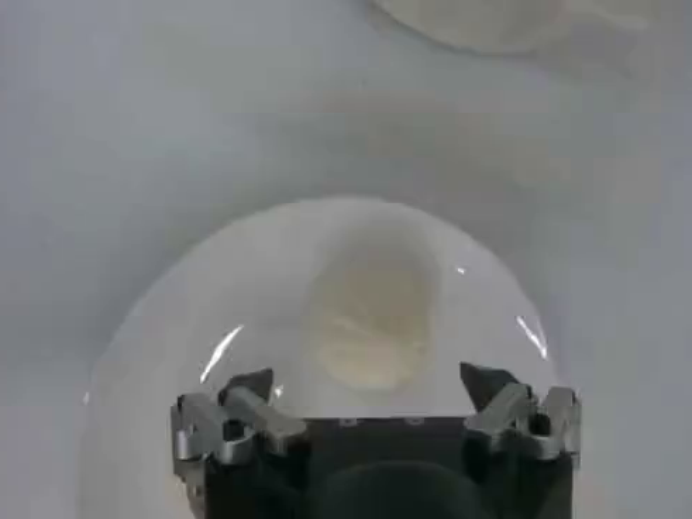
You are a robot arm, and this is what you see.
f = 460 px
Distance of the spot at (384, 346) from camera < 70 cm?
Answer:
yes
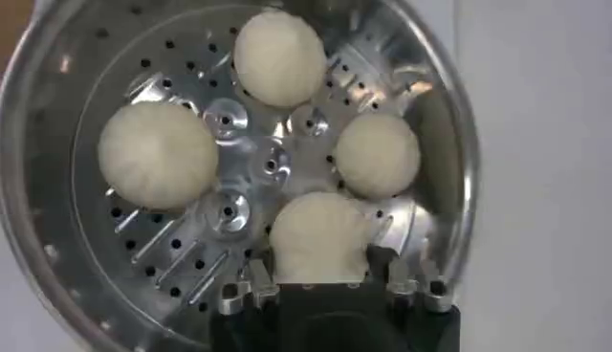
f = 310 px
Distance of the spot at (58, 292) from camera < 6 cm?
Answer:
no
